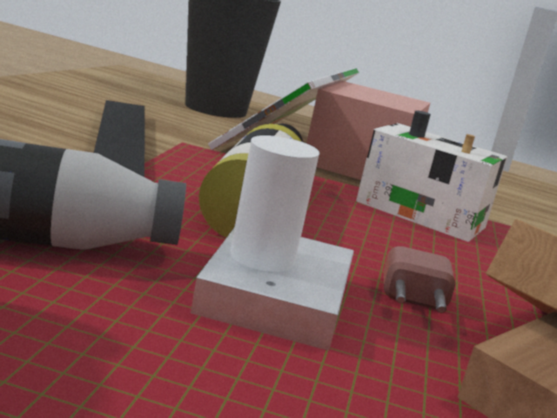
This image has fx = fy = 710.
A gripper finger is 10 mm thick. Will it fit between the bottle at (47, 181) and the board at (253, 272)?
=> yes
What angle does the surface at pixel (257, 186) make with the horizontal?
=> 90°
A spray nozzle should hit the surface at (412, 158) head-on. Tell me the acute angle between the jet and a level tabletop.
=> 0°
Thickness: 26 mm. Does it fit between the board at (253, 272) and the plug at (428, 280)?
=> no
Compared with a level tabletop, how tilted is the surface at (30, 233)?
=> 59°
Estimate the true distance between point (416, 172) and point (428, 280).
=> 136 mm
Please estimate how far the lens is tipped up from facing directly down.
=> 71°
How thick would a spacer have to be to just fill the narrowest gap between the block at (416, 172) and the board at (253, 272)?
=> 127 mm
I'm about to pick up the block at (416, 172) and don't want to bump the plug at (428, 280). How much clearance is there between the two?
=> 94 mm
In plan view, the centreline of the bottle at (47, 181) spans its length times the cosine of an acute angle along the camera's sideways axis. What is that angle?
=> 7°
